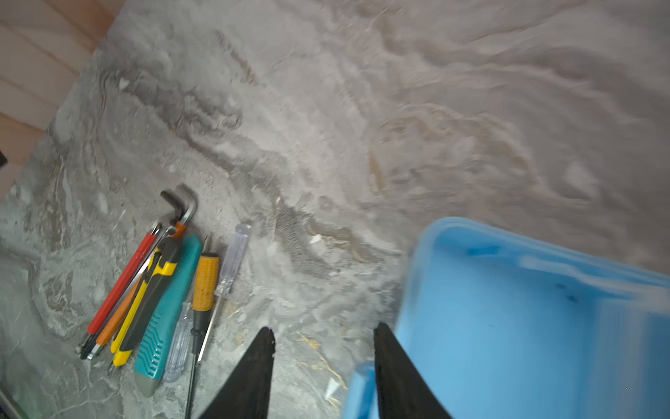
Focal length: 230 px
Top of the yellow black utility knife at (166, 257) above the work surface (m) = 0.03
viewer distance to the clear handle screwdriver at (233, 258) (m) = 0.26
